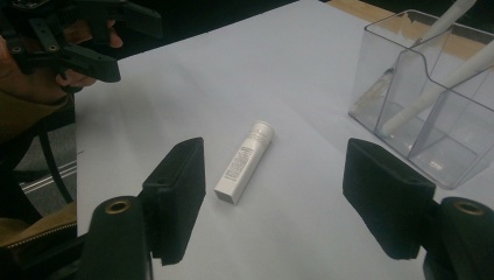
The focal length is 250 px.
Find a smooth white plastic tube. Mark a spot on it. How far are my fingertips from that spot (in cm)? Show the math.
Where the fingertips would meet: pixel (267, 154), depth ~ 11.2 cm
Smooth white plastic tube: pixel (228, 189), depth ~ 22.4 cm
Forward = object depth - fingertip depth = 22.4 - 11.2 = 11.2 cm
Right of the fingertips ~ -2.5 cm
Down from the fingertips ~ 3.7 cm
Distance = sqrt(forward**2 + right**2 + down**2) = sqrt(11.2**2 + (-2.5)**2 + 3.7**2) = 12.1 cm
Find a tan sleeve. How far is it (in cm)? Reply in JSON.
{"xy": [21, 113], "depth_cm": 29.5}
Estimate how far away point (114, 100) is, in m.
0.370
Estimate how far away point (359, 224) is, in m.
0.209
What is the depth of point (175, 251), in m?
0.070
